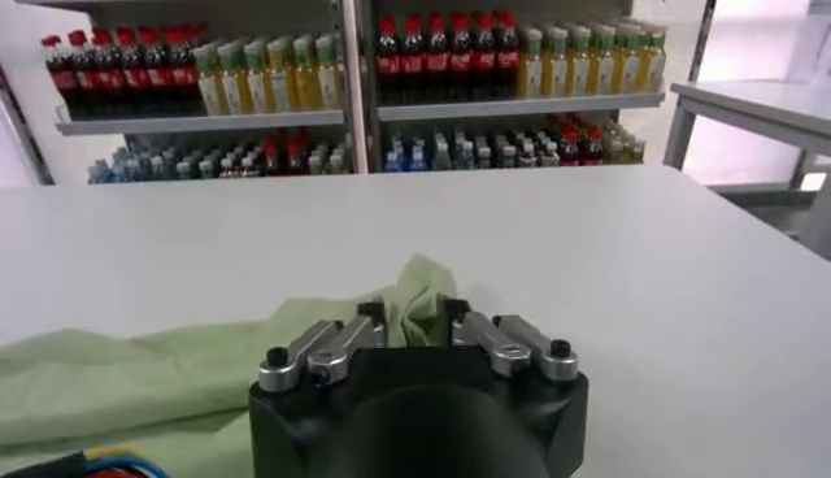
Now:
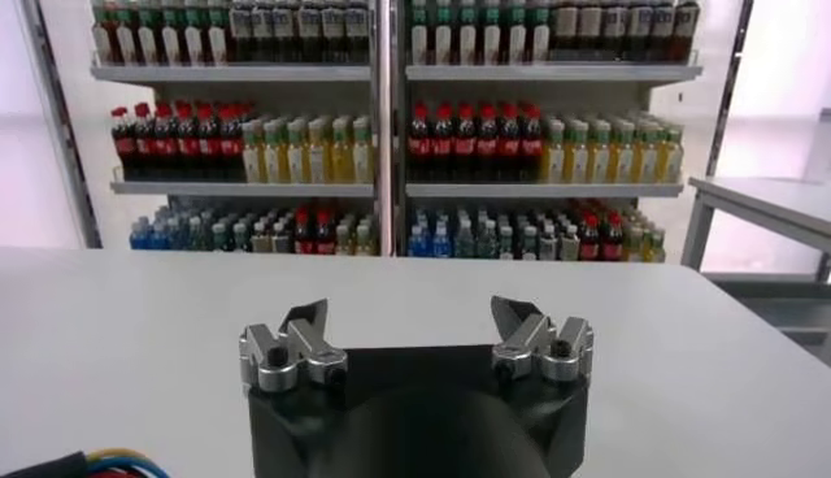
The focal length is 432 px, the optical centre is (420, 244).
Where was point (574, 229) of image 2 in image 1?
[554, 146]
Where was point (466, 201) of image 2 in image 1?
[442, 123]
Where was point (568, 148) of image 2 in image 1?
[546, 59]
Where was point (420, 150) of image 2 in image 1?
[389, 68]
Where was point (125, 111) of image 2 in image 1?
[57, 40]
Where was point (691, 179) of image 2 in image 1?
[673, 85]
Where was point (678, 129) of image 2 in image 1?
[661, 31]
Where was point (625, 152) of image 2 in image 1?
[605, 60]
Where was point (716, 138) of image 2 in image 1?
[699, 41]
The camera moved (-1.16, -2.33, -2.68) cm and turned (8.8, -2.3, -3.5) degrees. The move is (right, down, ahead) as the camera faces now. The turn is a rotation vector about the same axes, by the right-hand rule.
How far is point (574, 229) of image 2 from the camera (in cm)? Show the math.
Match in image 1: (554, 146)
Lens distortion: small
Without the rotation = (554, 146) rotated by (-8.8, 2.3, 3.5) degrees = (574, 222)
Shift in y = 222 - 229 = -7 px, too small to triangulate
Depth by eye ~ 142.2 cm
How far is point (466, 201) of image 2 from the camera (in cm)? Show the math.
Match in image 1: (442, 123)
Lens distortion: small
Without the rotation = (442, 123) rotated by (-8.8, 2.3, 3.5) degrees = (464, 194)
Shift in y = 194 - 201 = -7 px, too small to triangulate
Depth by eye ~ 164.3 cm
